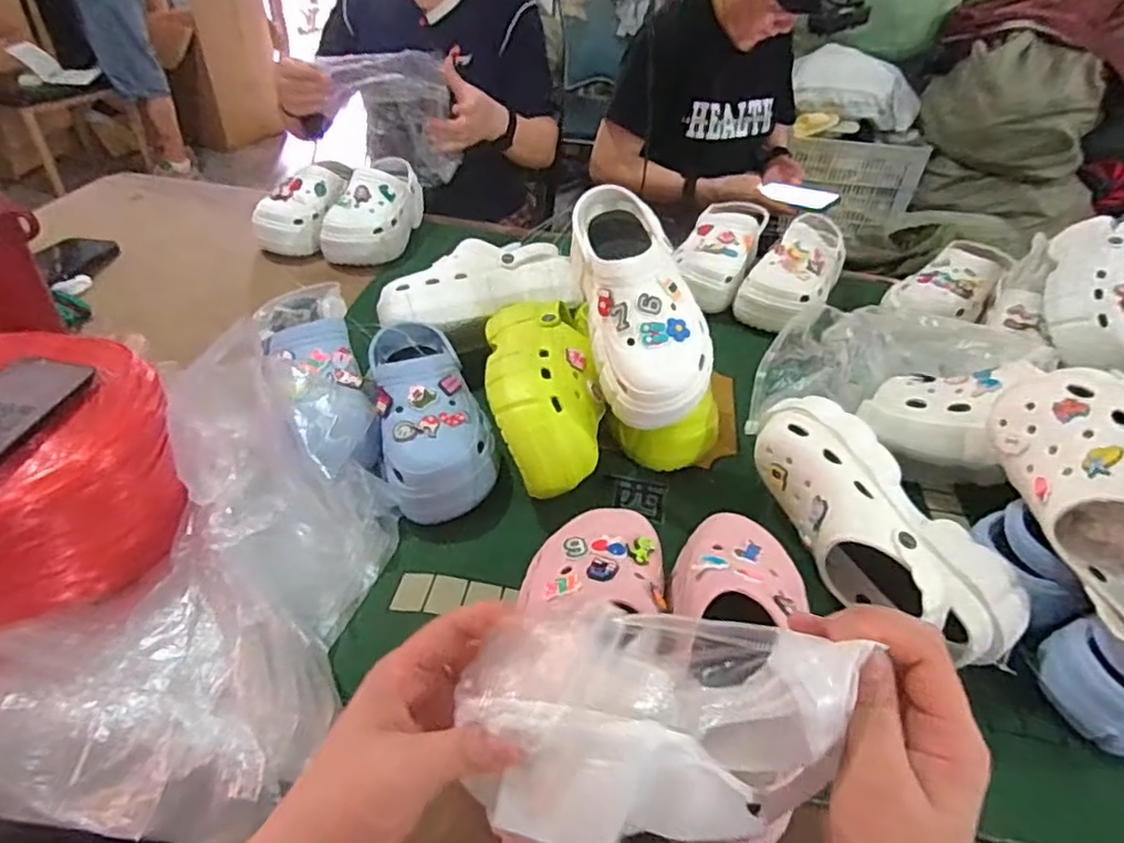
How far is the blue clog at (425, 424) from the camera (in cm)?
68.6
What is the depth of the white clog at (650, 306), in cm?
63.9
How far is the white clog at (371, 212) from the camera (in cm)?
105.2
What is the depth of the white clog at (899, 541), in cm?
57.7
